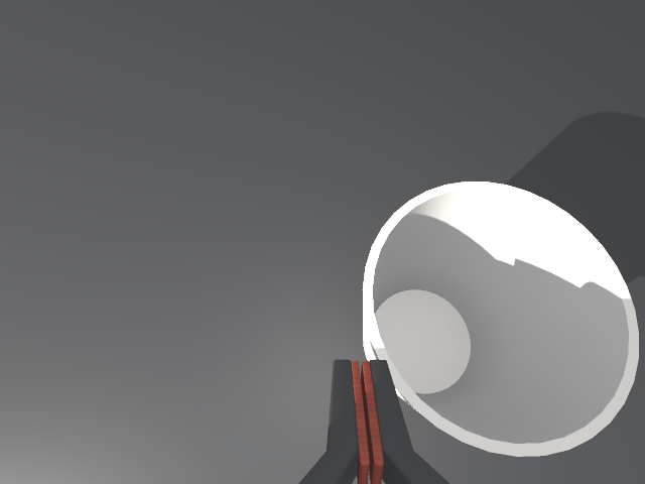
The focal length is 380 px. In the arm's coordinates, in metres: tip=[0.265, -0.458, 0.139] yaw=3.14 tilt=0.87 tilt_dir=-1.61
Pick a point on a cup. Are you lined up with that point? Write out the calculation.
Cup: pixel (500, 319)
Spot straight below the gripper: (336, 382)
Error right in the image ≈ 0.072 m
Error up in the image ≈ 0.026 m
Image right, in the arm's axes = (cos(yaw), sin(yaw)) = (cos(3.14), sin(3.14)) = (-1.000, 0.002)
Image up, in the arm's axes = (-sin(yaw), cos(yaw)) = (-0.002, -1.000)
Move = error right × image right + error up × image up = 0.072 × (-1.000, 0.002) + 0.026 × (-0.002, -1.000) = (-0.072, -0.026) m
Goal = tip + move = (0.265, -0.458) + (-0.072, -0.026) = (0.193, -0.484) m
Length of the move = √((-0.072)² + (-0.026)²) = 0.077 m
Lined up (within 0.02 m)? 0.077 ≥ 0.02, so no
